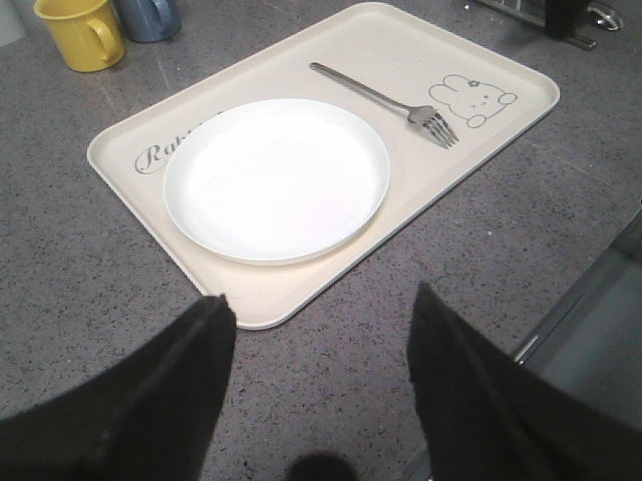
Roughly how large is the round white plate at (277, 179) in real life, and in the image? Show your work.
True span ≈ 18.0 cm
Opposite edges: (165, 181), (387, 181)
Apparent span = 387 - 165 = 222 px
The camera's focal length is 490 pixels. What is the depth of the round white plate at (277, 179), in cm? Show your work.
Depth = focal length × true span / apparent span = 490 × 18.0 / 222 = 39.7 cm
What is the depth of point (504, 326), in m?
0.32
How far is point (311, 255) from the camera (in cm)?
35.3
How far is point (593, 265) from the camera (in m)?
0.35
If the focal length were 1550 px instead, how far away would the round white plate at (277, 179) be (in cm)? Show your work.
Depth = focal length × true span / apparent span = 1550 × 18.0 / 222 = 125.7 cm
